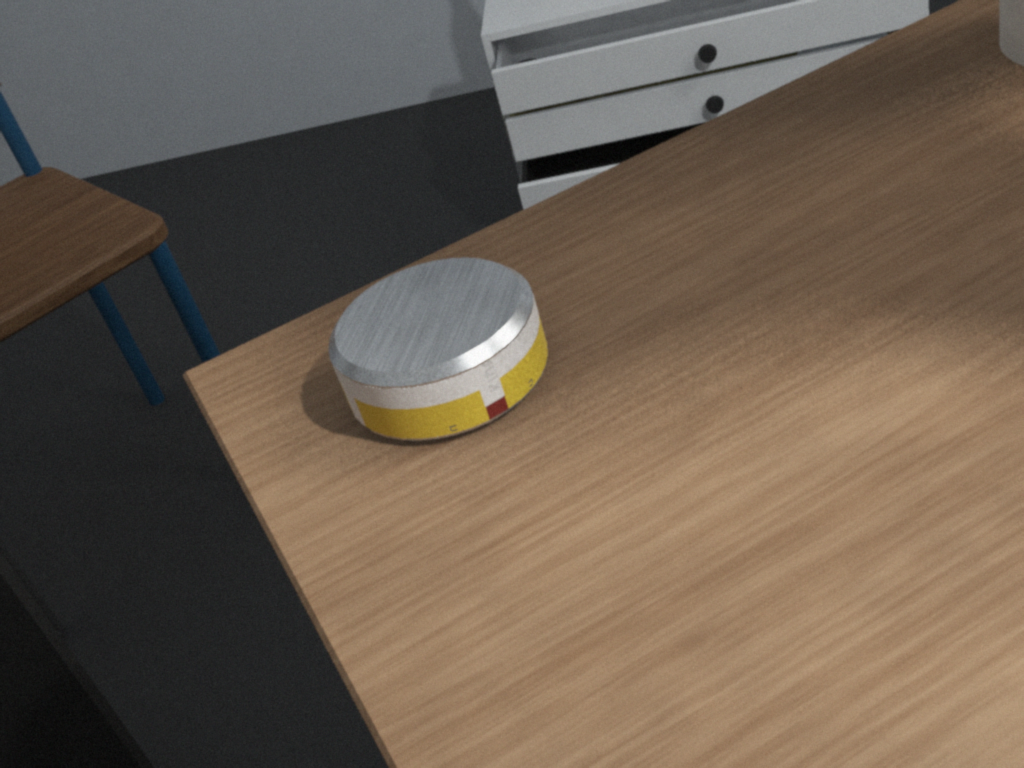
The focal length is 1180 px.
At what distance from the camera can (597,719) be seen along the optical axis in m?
0.341

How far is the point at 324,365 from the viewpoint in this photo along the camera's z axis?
0.523 metres

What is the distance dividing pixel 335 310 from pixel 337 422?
88 mm

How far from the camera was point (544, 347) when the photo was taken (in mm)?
476

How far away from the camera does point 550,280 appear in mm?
533

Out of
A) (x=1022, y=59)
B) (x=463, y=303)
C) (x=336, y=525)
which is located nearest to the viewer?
(x=336, y=525)

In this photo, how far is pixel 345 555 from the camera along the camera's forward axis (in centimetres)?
42.2

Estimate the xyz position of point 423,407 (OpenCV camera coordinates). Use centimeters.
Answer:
(-3.3, 0.9, 44.6)

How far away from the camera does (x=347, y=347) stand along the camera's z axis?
0.464 m

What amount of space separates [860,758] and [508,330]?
0.205 meters

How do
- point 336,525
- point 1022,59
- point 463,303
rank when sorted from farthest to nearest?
1. point 1022,59
2. point 463,303
3. point 336,525

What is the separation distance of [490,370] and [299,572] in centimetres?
10.2

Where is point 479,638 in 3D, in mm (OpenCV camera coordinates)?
(-10, 81, 376)

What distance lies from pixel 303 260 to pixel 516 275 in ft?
6.403

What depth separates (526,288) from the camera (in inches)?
18.51

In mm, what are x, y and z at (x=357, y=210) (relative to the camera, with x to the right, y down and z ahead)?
(-326, -366, 2490)

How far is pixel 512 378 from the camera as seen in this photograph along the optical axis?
0.454 m

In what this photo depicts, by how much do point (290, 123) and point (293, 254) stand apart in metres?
0.636

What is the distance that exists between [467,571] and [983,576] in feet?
0.534

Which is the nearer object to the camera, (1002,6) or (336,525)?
(336,525)

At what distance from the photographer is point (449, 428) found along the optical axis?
452mm

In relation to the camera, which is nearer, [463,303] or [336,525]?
[336,525]
